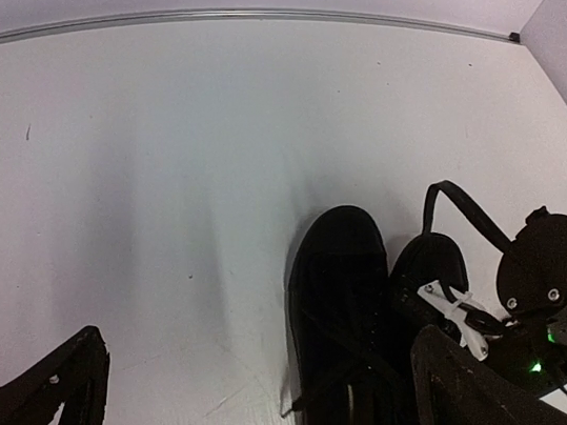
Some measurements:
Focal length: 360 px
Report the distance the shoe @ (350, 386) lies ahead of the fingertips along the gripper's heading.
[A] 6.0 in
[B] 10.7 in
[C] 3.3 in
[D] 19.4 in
[C] 3.3 in
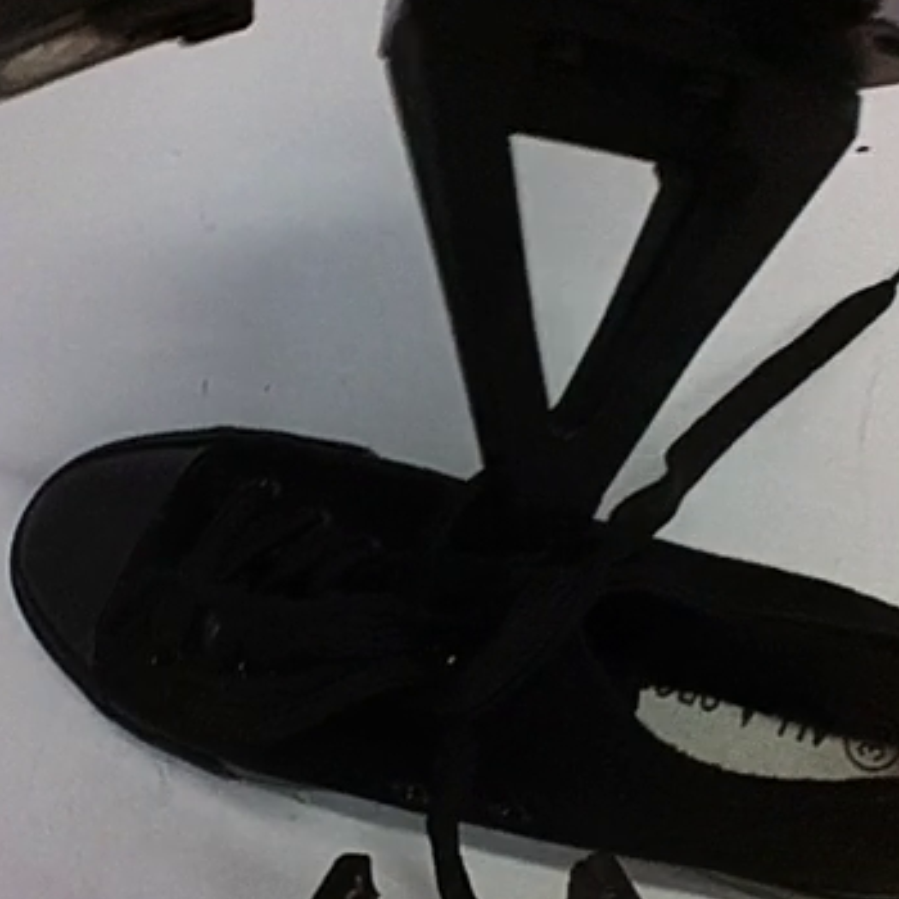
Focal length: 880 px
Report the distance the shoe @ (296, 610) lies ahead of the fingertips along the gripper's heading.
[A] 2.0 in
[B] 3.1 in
[B] 3.1 in
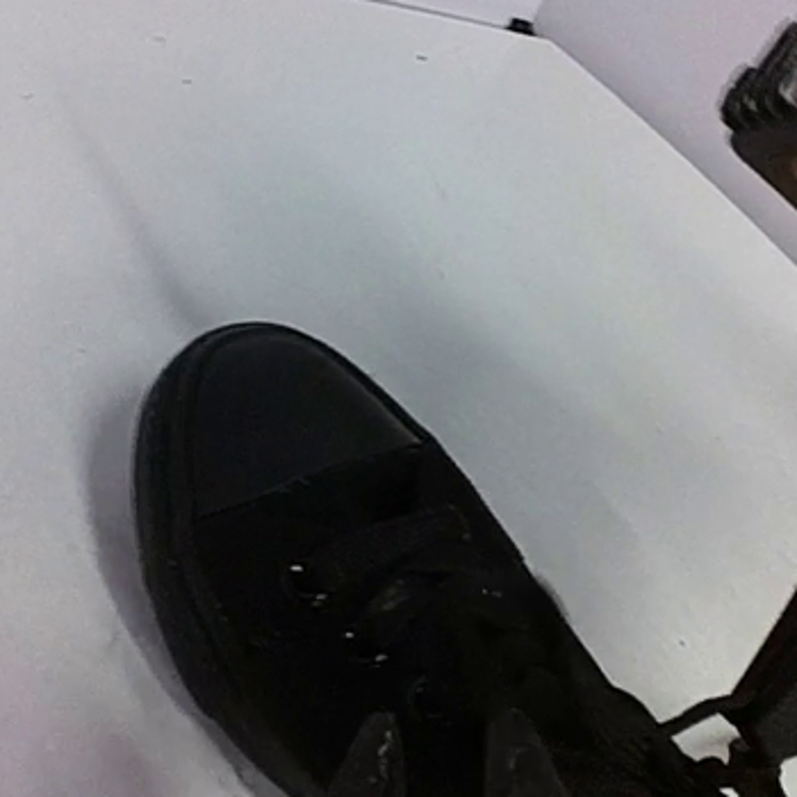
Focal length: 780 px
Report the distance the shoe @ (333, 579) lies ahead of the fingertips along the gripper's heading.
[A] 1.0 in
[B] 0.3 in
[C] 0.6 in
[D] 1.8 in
[D] 1.8 in
